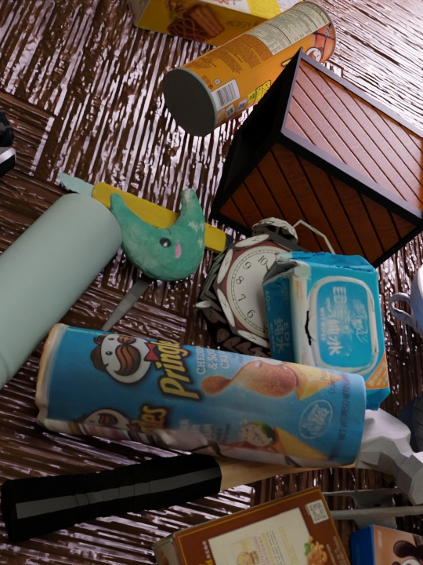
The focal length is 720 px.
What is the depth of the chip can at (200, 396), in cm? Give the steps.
Edge pixels: (38, 373), (363, 427)
Real span parallel to the image plane: about 24.1 cm
Apparent span = sqrt((363 - 38)^2 + (427 - 373)^2) = 329 px
Distance from the camera = focal length * real span / apparent span = 720 * 24.1 / 329 = 52.7 cm
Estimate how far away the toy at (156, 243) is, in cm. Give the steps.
Edge pixels: (110, 212), (203, 212)
Real span parallel to the image plane: about 8.3 cm
Apparent span = 203 - 110 = 93 px
Distance from the camera = focal length * real span / apparent span = 720 * 8.3 / 93 = 64.3 cm
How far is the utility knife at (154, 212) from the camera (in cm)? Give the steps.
Edge pixels: (58, 174), (227, 244)
Real span parallel to the image plane: about 17.2 cm
Apparent span = sqrt((227 - 58)^2 + (244 - 174)^2) = 183 px
Distance from the camera = focal length * real span / apparent span = 720 * 17.2 / 183 = 67.7 cm
